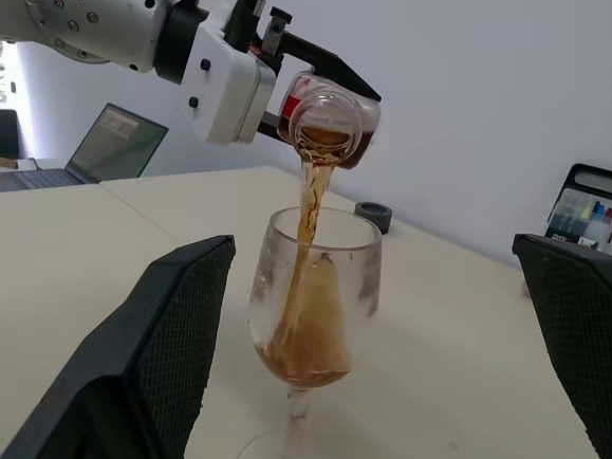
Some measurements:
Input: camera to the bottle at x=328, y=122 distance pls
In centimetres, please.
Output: About 23.1 cm.
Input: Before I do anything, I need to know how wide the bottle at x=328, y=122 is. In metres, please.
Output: roughly 0.057 m
